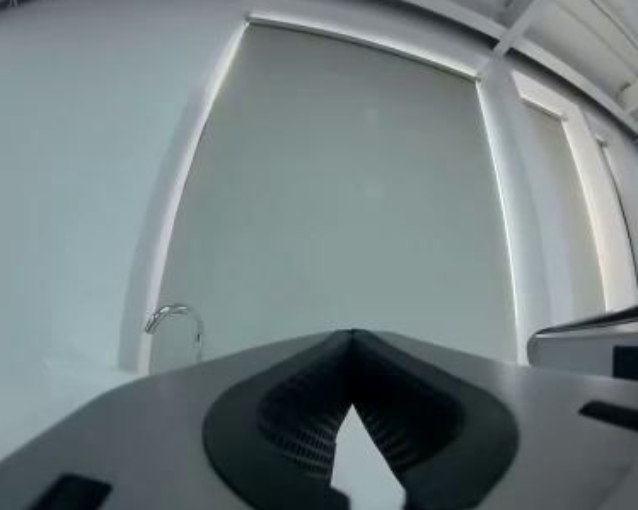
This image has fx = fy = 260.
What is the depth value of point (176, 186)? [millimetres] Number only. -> 879
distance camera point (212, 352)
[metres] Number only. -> 0.840
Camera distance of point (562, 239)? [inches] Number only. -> 38.0
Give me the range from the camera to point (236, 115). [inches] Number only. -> 39.4
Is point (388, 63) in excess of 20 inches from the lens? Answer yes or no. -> Yes
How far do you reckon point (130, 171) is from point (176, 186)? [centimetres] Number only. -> 18.1
